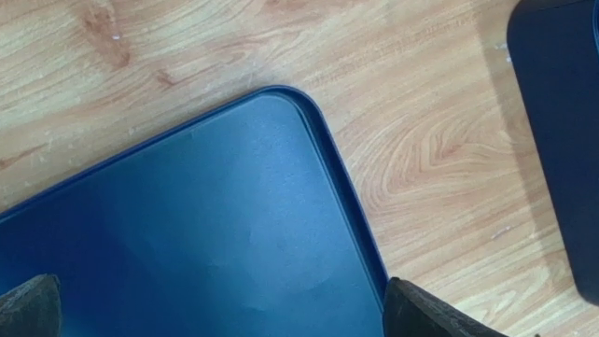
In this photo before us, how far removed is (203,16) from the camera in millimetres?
265

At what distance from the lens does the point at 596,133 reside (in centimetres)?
30.4

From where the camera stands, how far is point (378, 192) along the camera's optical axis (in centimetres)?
30.6

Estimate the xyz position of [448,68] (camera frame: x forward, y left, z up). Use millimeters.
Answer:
(317, -72, 49)

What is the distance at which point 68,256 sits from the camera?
9.71 inches

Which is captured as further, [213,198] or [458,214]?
[458,214]

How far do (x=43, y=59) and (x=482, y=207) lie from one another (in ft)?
0.753

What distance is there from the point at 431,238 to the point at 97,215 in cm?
16.9

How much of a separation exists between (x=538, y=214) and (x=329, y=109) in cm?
13.9

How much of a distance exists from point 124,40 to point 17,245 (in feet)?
0.318

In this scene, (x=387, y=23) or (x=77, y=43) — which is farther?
(x=387, y=23)

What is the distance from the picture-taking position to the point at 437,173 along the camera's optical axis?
319 millimetres

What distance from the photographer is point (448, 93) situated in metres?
0.318

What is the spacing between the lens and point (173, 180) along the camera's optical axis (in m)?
0.263

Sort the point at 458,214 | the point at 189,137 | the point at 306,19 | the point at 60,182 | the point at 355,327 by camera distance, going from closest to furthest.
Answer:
1. the point at 60,182
2. the point at 189,137
3. the point at 306,19
4. the point at 355,327
5. the point at 458,214

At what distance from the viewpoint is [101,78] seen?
0.817 feet

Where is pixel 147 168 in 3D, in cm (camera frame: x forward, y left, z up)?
(25.8, 6.6, 0.0)

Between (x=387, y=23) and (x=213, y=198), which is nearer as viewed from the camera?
(x=213, y=198)

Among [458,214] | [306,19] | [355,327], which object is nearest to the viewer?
[306,19]

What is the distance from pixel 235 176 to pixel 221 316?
0.066 metres

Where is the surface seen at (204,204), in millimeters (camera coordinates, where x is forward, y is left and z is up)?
(270, 43, -17)

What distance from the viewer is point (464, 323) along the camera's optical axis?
0.113 m

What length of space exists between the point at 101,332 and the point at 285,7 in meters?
0.167
